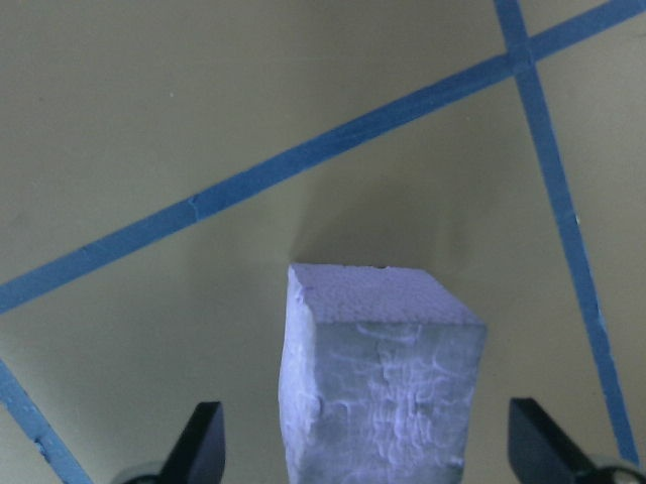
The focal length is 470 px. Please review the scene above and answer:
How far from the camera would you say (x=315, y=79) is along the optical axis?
0.574ft

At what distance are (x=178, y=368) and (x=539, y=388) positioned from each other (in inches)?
6.72

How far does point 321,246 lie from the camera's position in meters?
0.19

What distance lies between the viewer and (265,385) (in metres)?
0.20

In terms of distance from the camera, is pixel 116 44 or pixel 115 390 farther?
pixel 115 390

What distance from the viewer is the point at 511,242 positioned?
0.21 metres

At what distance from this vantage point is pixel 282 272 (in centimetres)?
19.1

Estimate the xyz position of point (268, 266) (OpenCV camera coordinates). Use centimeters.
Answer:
(-2.4, 1.1, 19.0)

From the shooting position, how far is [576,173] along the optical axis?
20.3 centimetres

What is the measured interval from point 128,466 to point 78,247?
9.9cm

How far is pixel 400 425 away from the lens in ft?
0.49

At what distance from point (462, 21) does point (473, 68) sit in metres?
0.02

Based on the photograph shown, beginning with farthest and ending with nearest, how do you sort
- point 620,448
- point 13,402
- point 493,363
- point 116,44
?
point 620,448
point 493,363
point 13,402
point 116,44

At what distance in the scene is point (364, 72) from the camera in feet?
0.58

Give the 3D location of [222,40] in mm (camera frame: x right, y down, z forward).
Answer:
(-38, -71, 166)

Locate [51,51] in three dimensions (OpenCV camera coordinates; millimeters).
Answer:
(-94, -64, 158)

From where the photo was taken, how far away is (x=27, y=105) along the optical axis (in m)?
0.16

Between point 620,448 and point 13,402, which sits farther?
point 620,448

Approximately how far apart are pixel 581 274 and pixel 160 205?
18.8 centimetres

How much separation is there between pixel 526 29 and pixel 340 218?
0.344ft

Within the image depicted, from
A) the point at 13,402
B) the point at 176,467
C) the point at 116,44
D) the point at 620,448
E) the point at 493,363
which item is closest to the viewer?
the point at 176,467

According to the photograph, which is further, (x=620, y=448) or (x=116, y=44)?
(x=620, y=448)
